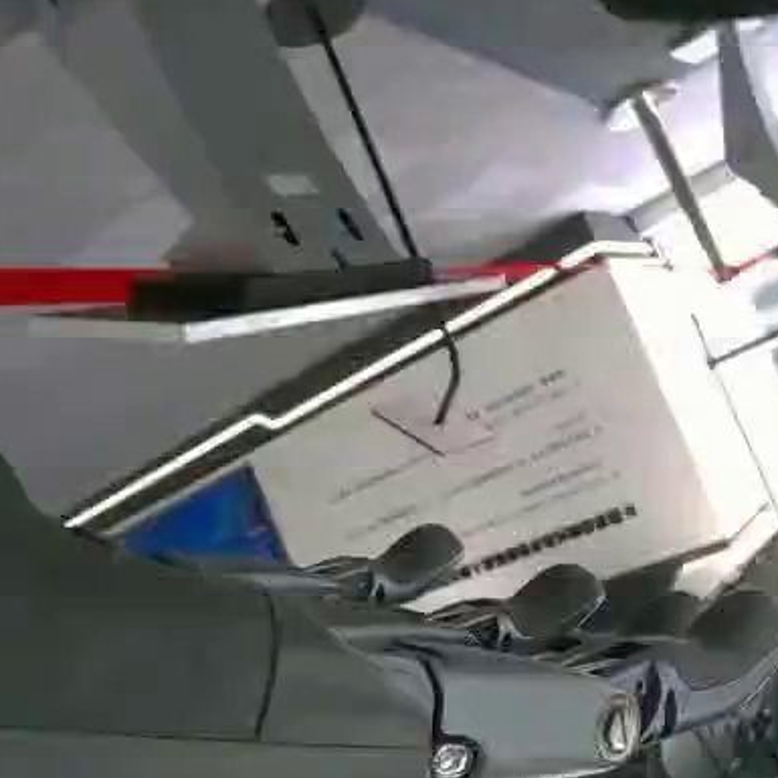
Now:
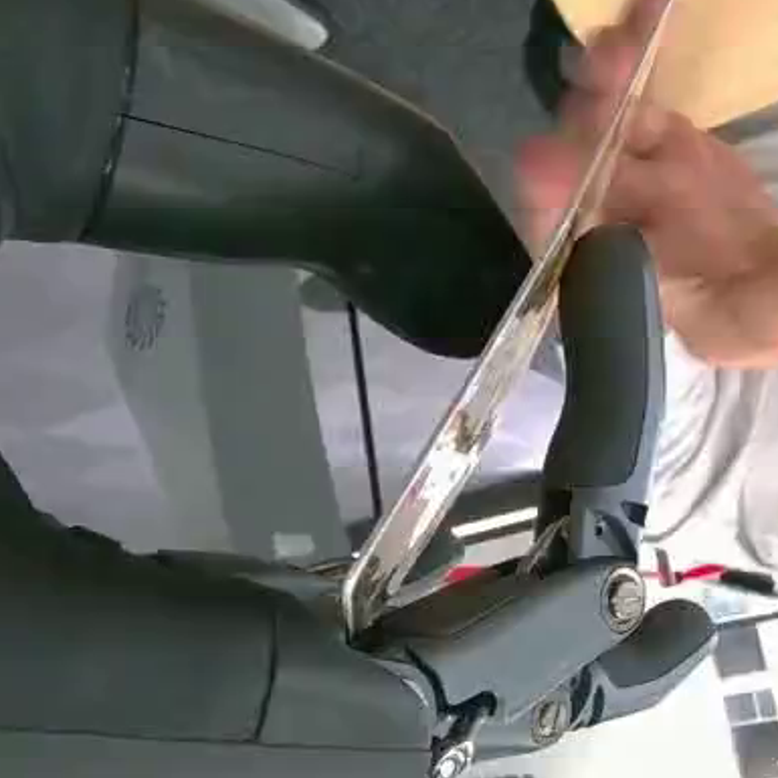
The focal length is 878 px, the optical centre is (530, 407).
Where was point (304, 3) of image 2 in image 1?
out of view
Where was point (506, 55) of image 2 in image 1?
out of view
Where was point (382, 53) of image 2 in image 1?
out of view
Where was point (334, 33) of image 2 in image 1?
out of view
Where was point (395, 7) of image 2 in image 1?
out of view
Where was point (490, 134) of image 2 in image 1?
out of view
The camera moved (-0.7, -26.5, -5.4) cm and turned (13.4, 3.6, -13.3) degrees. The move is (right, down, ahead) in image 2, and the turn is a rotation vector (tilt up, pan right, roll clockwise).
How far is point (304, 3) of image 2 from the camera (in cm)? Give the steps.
In image 1: out of view, so can't triangulate
Estimated depth: about 136.2 cm
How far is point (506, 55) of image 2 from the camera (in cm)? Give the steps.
In image 1: out of view, so can't triangulate
Estimated depth: about 157.5 cm
